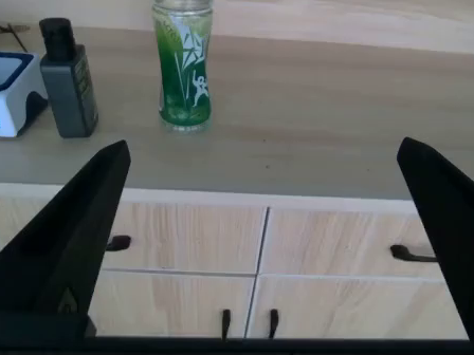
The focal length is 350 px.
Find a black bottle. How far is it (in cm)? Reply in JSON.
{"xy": [65, 68], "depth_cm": 37.1}
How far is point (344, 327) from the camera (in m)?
0.588
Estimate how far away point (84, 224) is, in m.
0.087
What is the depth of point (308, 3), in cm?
71.9
